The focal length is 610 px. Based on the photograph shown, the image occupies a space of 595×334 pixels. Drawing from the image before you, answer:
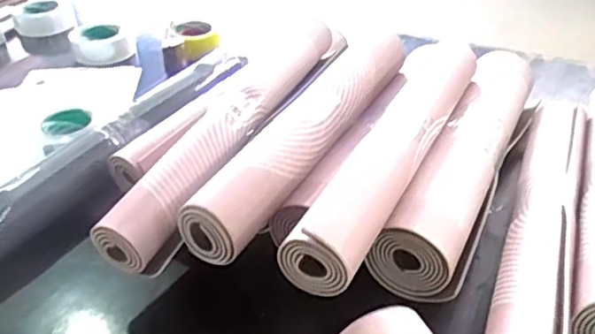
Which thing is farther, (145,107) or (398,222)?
(145,107)

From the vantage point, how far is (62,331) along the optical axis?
27.01 inches

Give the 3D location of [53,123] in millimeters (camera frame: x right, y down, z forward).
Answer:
(-405, -73, 1013)

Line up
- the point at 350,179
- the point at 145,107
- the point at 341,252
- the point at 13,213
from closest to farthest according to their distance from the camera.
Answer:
1. the point at 341,252
2. the point at 350,179
3. the point at 13,213
4. the point at 145,107

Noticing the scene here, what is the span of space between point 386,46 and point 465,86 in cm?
13.0

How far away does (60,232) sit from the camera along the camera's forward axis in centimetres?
80.6

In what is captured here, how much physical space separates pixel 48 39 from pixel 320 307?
1.111 m

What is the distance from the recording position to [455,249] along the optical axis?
0.688 m

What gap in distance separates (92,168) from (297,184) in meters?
0.318

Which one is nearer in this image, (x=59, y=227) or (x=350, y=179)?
(x=350, y=179)

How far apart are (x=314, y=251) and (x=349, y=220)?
48mm

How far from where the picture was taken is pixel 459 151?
803 millimetres

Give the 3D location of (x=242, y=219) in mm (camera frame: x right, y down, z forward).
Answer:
(-60, 57, 656)

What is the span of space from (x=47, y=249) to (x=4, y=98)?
509mm

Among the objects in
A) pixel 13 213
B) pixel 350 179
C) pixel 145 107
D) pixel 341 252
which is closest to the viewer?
pixel 341 252

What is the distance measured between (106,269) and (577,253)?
1.838ft

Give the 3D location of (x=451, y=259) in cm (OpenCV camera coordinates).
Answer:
(17.1, 10.3, 67.9)

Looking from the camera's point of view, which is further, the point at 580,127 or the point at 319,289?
the point at 580,127

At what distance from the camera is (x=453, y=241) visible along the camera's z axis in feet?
2.264

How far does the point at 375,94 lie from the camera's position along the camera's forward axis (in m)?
0.910

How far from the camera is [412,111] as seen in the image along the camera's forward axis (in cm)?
78.2

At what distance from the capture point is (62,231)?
808mm

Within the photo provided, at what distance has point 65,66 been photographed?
1.257 metres
